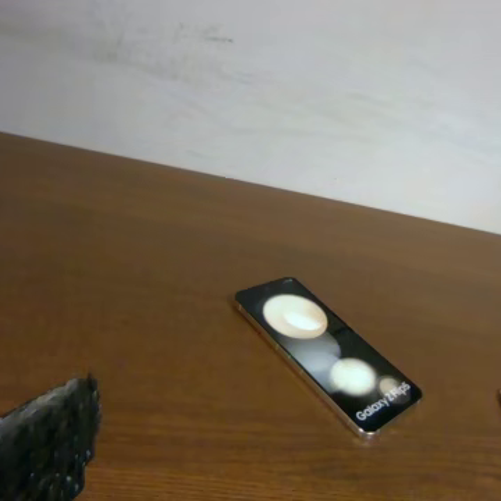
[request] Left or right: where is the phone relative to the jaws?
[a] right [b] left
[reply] a
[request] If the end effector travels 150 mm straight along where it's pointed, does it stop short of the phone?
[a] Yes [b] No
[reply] a
